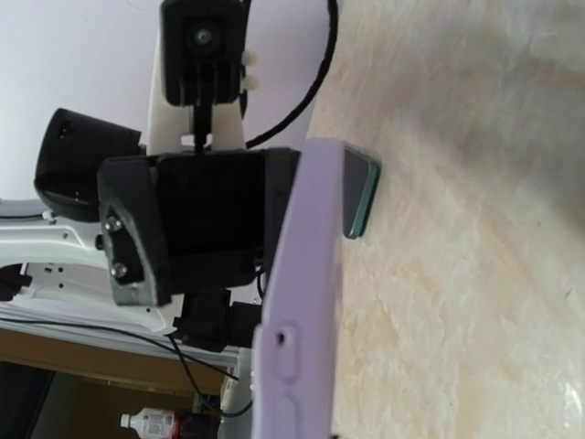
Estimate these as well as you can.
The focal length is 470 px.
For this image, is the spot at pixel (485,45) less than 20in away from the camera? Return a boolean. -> true
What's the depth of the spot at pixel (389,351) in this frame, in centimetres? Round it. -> about 31cm
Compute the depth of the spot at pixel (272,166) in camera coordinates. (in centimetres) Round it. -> about 21cm
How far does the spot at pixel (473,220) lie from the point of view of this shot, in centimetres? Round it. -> about 24cm
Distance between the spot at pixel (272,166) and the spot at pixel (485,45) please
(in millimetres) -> about 156mm
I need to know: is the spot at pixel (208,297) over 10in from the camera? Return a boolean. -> true
